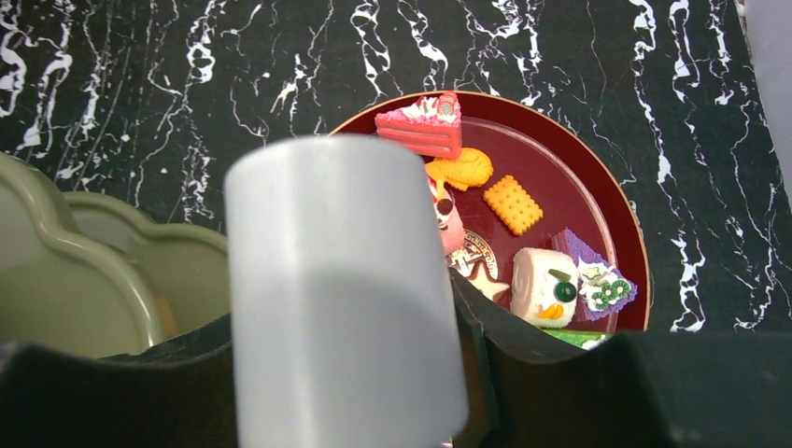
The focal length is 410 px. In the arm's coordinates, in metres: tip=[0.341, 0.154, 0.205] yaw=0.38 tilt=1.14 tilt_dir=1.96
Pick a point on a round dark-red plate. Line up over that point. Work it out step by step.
Round dark-red plate: at (537, 153)
Where the gripper would land: (375, 276)
Offset right in the picture ≈ 0.136 m
Offset up in the picture ≈ 0.136 m
Picture right, in the arm's axes = (cos(yaw), sin(yaw)) = (cos(0.38), sin(0.38)) = (0.929, 0.371)
Picture up, in the arm's axes = (-sin(yaw), cos(yaw)) = (-0.371, 0.929)
Move = offset right · picture right + offset up · picture up = 0.136 · (0.929, 0.371) + 0.136 · (-0.371, 0.929) = (0.076, 0.177) m
New position = tip + move = (0.341, 0.154) + (0.076, 0.177) = (0.417, 0.331) m
Distance to move = √(0.076² + 0.177²) = 0.193 m
Already lined up (within 0.02 m)? 0.193 ≥ 0.02, so no
